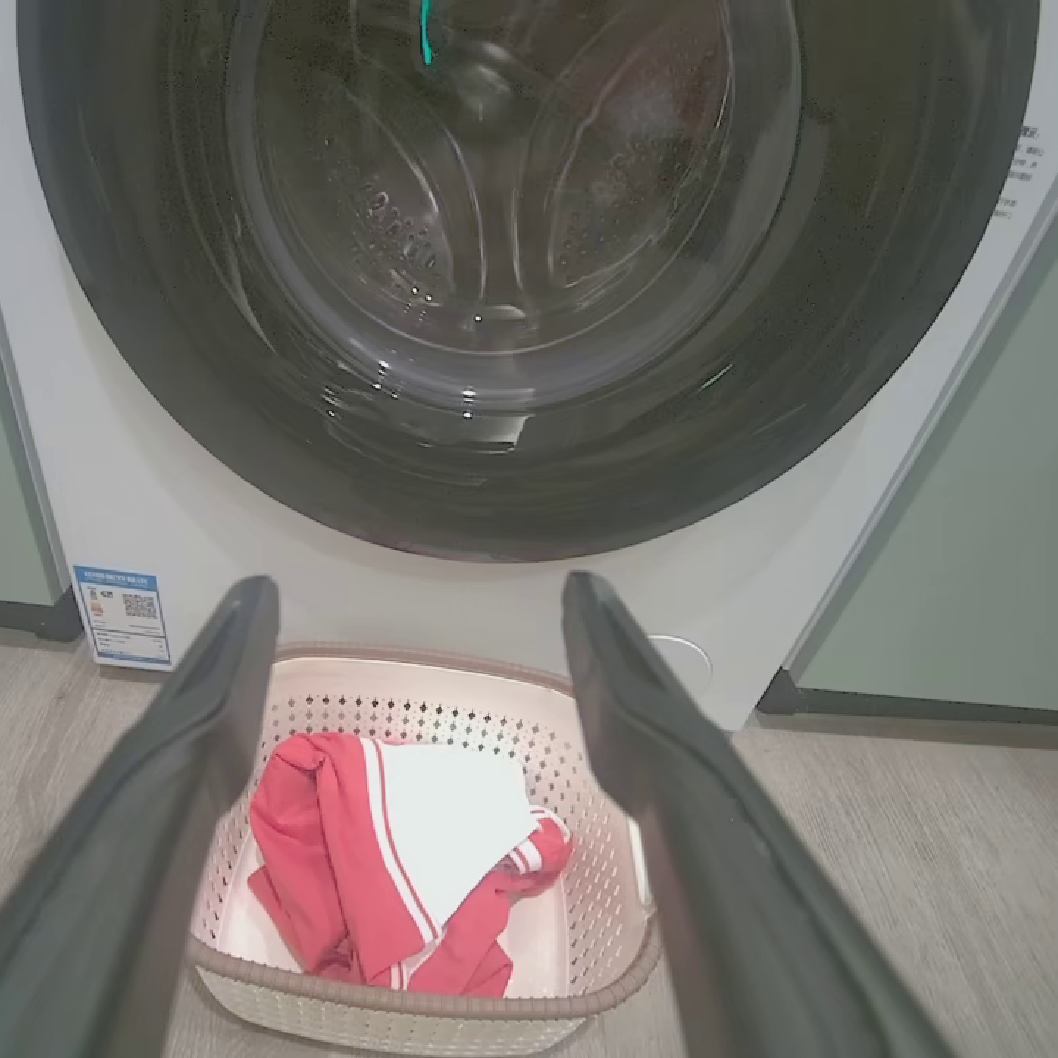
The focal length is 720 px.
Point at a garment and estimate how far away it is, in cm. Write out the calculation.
Location: (406, 839)
Edge pixels: (259, 848), (550, 883)
Size in pixels = √((550 - 259)² + (883 - 848)²) = 293 px
Physical size ≈ 22.0 cm
Distance from the camera = focal length × physical size / size in pixels = 720 × 22.0 / 293 = 54.1 cm
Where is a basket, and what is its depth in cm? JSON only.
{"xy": [400, 695], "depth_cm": 57.5}
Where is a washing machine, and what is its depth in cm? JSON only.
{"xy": [504, 284], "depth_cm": 46.7}
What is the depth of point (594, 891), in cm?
50.8
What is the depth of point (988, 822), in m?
0.688
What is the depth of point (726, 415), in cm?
44.6
